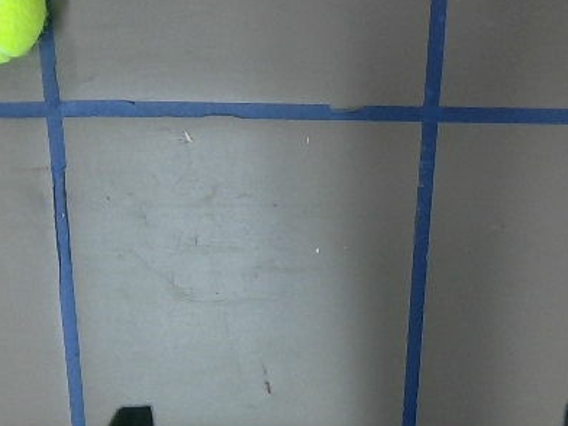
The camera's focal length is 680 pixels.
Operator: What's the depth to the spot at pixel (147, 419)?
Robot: 13.7 cm
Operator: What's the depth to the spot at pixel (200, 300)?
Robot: 46.0 cm
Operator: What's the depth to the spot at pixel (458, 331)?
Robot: 45.9 cm
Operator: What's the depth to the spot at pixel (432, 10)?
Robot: 41.3 cm
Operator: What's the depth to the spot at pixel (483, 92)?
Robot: 42.2 cm
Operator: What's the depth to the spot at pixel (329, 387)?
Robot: 47.1 cm
